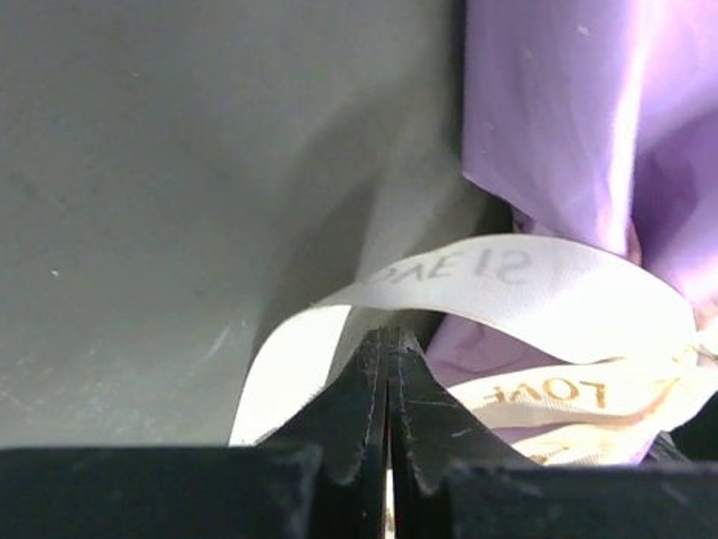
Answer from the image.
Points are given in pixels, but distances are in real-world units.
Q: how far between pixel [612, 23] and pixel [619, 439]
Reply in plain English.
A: A string stretched from pixel [612, 23] to pixel [619, 439] would measure 10.3 cm.
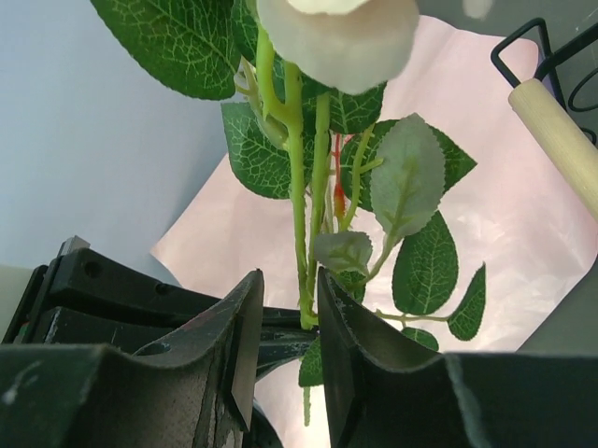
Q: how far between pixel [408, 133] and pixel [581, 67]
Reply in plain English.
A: A string stretched from pixel [408, 133] to pixel [581, 67] would measure 38.1 cm.
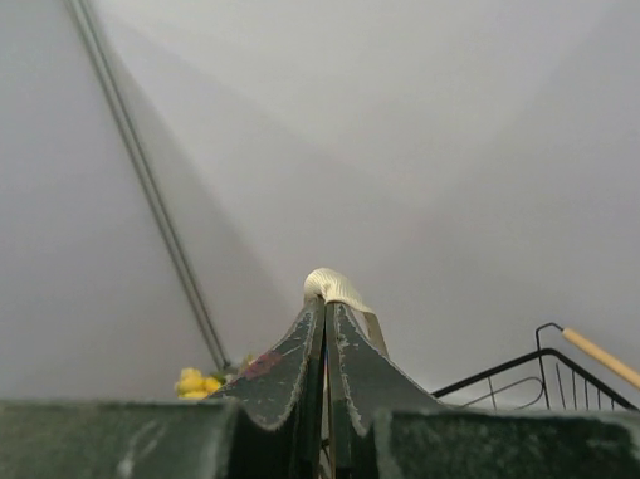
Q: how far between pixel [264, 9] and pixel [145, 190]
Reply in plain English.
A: A string stretched from pixel [264, 9] to pixel [145, 190] would measure 51.5 cm.
